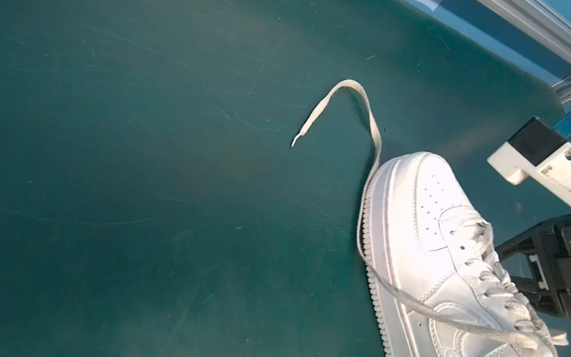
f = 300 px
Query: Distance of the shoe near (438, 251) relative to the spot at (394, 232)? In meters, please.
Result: I'd say 0.036 m.
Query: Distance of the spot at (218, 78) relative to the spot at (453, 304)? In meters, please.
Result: I'd say 0.248 m.
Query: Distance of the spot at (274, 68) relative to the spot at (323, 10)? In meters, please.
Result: I'd say 0.117 m.
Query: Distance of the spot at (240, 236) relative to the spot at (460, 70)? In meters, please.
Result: I'd say 0.447 m.
